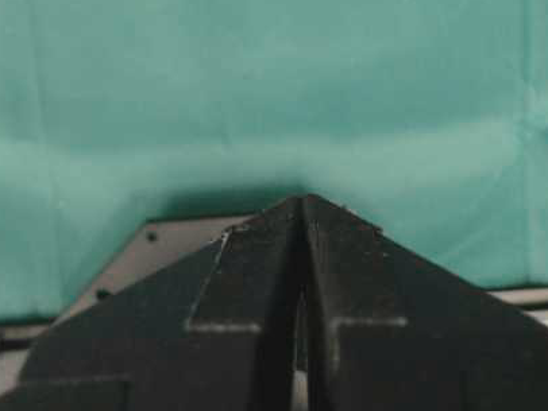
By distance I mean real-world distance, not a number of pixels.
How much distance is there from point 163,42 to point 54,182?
90mm

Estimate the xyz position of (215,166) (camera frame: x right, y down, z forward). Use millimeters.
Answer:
(-29, -19, 436)

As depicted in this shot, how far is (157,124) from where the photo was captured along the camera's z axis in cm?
42.9

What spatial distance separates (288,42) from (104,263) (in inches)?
5.84

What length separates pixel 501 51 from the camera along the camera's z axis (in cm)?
41.6

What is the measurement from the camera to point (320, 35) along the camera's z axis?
16.30 inches

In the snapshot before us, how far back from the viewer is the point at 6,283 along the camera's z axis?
0.459m

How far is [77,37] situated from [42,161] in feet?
0.213

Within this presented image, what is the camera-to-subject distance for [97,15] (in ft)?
1.353

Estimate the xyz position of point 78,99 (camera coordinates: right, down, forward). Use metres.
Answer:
(-0.094, -0.052, 0.425)

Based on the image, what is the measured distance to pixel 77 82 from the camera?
1.387ft

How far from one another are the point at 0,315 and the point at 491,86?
0.912ft

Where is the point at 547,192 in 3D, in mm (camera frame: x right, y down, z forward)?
(138, -7, 439)

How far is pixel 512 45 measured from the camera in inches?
16.35

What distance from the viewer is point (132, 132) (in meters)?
0.430

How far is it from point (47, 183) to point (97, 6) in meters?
0.093

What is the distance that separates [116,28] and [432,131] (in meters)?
0.160

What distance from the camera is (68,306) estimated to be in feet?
1.510
